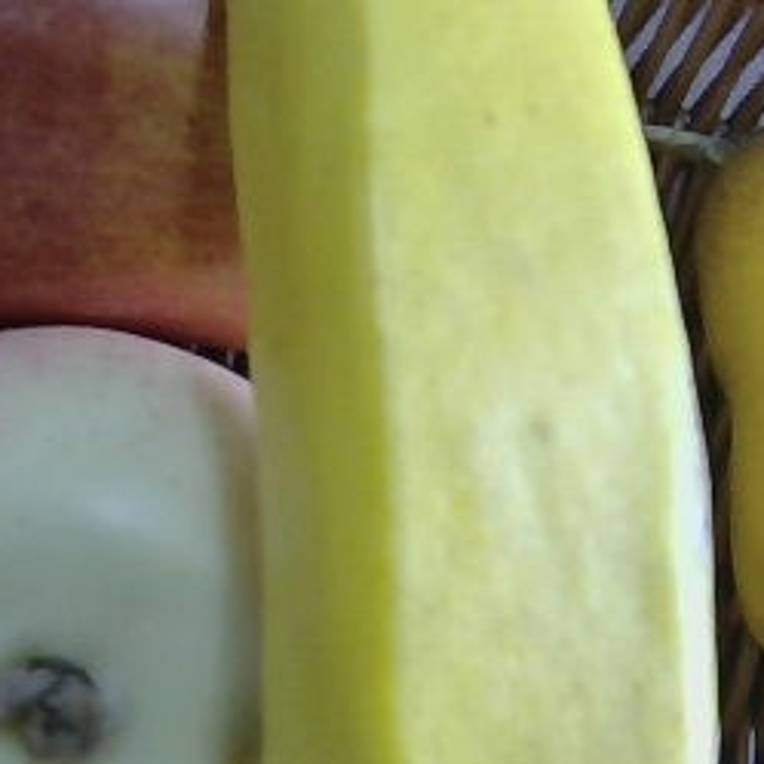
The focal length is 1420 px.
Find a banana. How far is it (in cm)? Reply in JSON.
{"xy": [492, 728], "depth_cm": 9.8}
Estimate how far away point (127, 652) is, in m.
0.139
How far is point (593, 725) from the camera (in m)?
0.098
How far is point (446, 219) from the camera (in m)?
0.104
